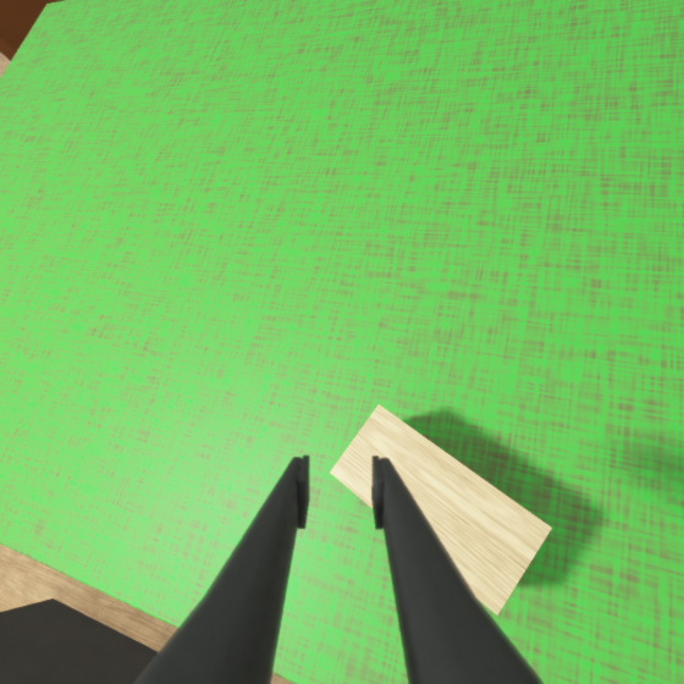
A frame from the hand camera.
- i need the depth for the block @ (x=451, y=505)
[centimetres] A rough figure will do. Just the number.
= 25
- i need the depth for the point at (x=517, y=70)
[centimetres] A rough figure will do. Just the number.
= 45
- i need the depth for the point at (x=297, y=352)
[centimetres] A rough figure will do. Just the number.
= 40
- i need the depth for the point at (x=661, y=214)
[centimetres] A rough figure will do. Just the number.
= 35
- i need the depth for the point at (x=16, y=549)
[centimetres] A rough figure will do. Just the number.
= 42
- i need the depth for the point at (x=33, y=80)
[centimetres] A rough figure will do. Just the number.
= 74
